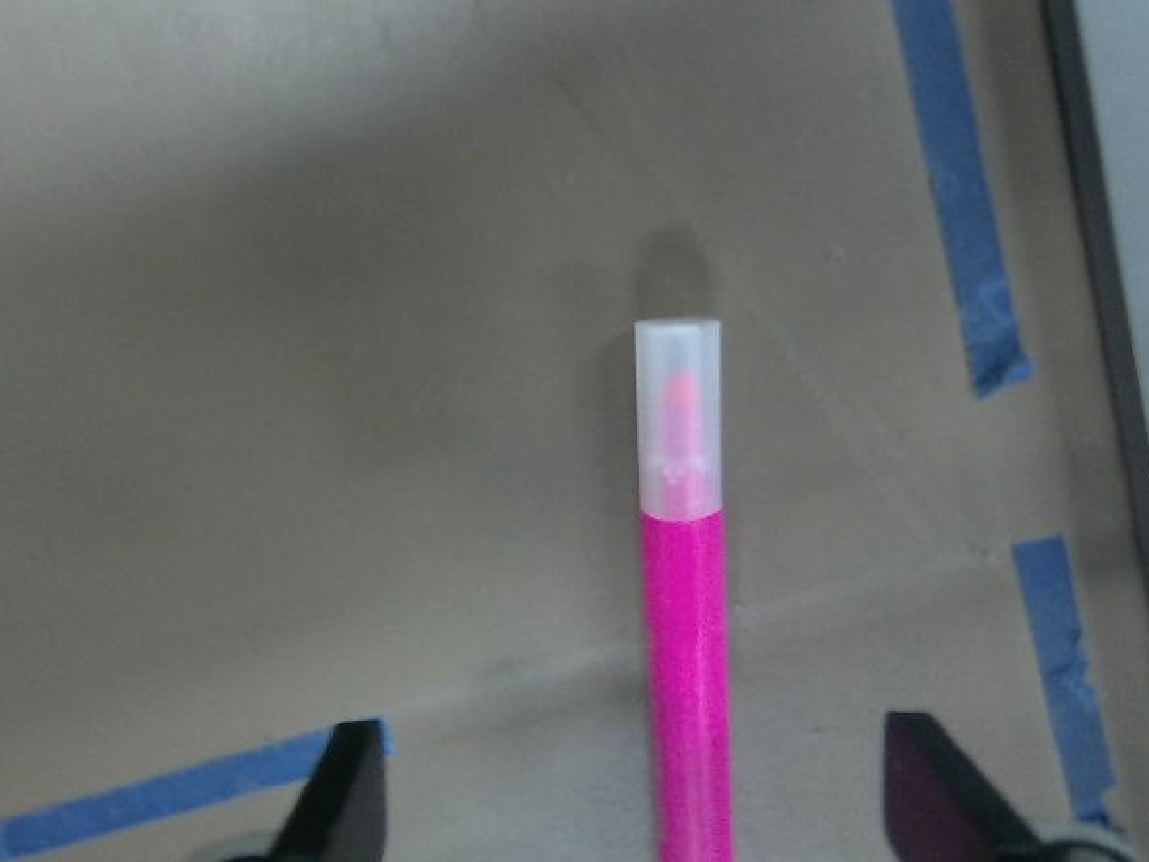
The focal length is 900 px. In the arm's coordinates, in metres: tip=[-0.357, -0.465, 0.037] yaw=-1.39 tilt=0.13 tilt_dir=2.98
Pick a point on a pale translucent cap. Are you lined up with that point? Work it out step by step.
Pale translucent cap: pixel (677, 349)
Going straight down, the gripper lands at: (623, 632)
Error right in the image ≈ 0.010 m
Error up in the image ≈ 0.065 m
Image right, in the arm's axes = (cos(yaw), sin(yaw)) = (cos(-1.39), sin(-1.39)) = (0.180, -0.984)
Image up, in the arm's axes = (-sin(yaw), cos(yaw)) = (0.984, 0.180)
Move = error right × image right + error up × image up = 0.010 × (0.180, -0.984) + 0.065 × (0.984, 0.180) = (0.066, 0.002) m
New position = tip + move = (-0.357, -0.465) + (0.066, 0.002) = (-0.291, -0.463) m
Length of the move = √(0.066² + 0.002²) = 0.066 m
Lined up (within 0.02 m)? 0.066 ≥ 0.02, so no
